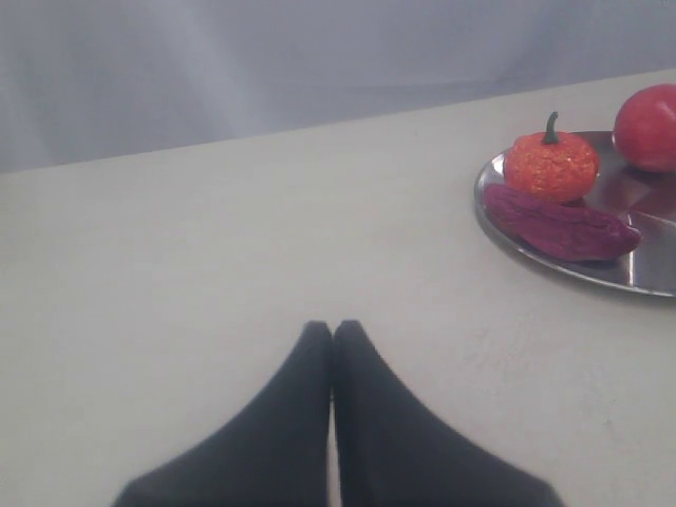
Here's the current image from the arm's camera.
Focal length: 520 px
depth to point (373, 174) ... 55 cm.
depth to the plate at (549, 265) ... 38 cm.
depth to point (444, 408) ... 30 cm.
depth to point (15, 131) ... 77 cm.
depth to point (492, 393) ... 31 cm.
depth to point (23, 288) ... 45 cm.
